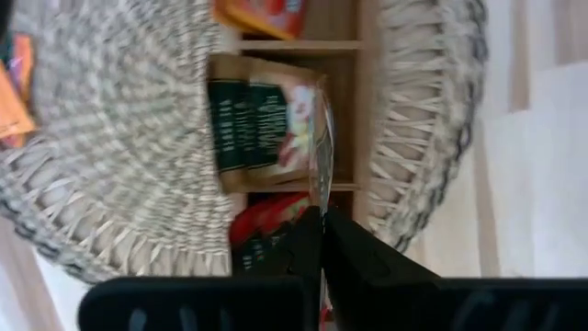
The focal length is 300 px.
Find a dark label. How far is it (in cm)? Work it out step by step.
Location: (268, 99)
Opposite edges: (268, 166), (269, 85)
Span in pixels = sqrt((269 - 268)^2 + (166 - 85)^2) = 81 px
Real span ≈ 4.3 cm
Depth = focal length * real span / span in pixels = 300 * 4.3 / 81 = 15.9 cm
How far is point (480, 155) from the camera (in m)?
0.220
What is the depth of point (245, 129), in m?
0.153
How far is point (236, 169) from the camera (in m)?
0.153
